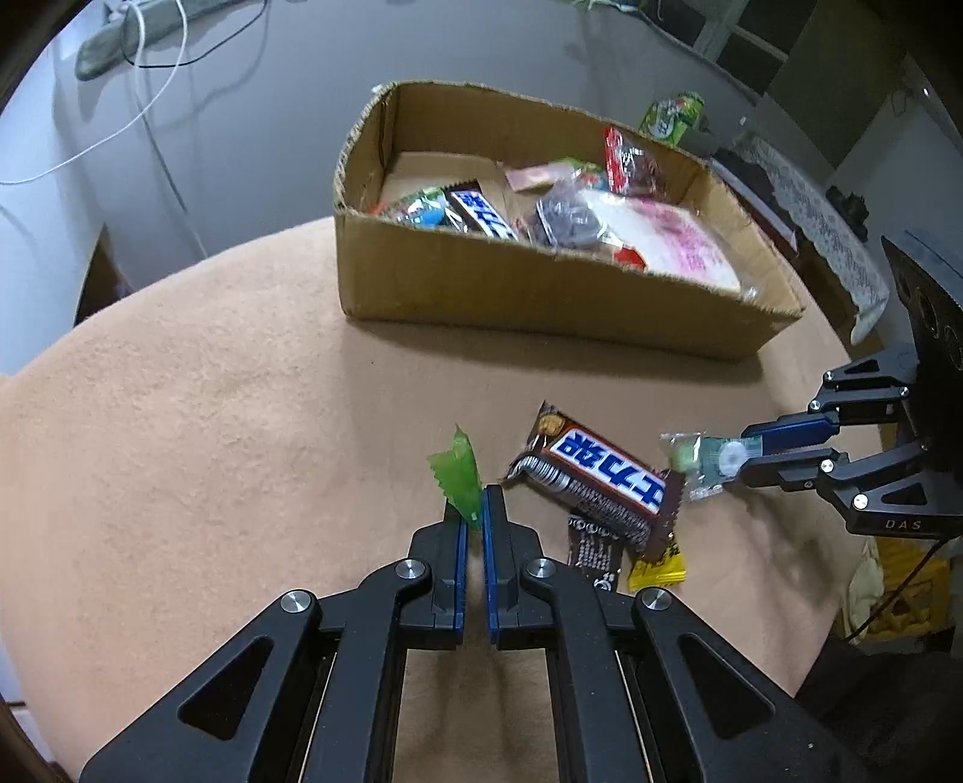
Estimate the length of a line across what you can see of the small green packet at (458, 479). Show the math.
Real size ~ 1.2 cm
Edges: (439, 487), (478, 472)
Apparent size = sqrt((478 - 439)**2 + (487 - 472)**2) = 42 px
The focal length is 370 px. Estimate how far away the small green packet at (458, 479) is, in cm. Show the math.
Distance = focal length * real size / apparent size = 370 * 1.2 / 42 = 10.6 cm
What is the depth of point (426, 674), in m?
0.10
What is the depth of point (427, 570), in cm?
7.8
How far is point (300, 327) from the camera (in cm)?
15.1
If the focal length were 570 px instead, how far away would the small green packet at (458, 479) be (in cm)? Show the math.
Distance = focal length * real size / apparent size = 570 * 1.2 / 42 = 16.3 cm
